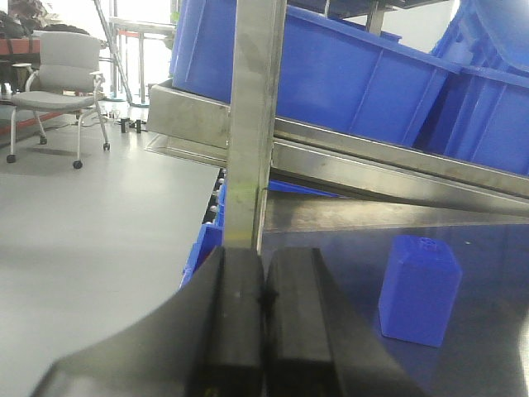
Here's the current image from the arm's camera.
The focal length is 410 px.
The true length of the deep blue bin at (423, 273), not its pixel size, is 8.1 centimetres.
Weighing the deep blue bin at (423, 273) against the large blue bin at (488, 32) for camera distance, the nearer is the deep blue bin.
distance from the large blue bin at (488, 32) to the deep blue bin at (423, 273) is roughly 56.9 centimetres
